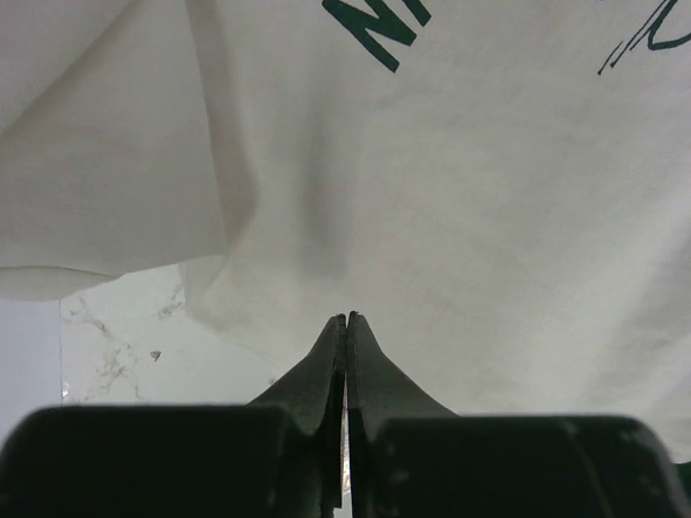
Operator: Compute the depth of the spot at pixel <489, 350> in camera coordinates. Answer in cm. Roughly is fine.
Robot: 21
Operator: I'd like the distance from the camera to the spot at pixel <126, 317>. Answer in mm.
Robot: 192
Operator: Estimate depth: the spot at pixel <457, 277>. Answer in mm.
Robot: 191
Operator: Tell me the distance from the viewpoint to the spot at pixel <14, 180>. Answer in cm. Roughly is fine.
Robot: 11
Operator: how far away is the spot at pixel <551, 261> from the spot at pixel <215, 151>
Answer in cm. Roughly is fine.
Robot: 14
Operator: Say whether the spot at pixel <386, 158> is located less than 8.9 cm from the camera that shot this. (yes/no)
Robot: No
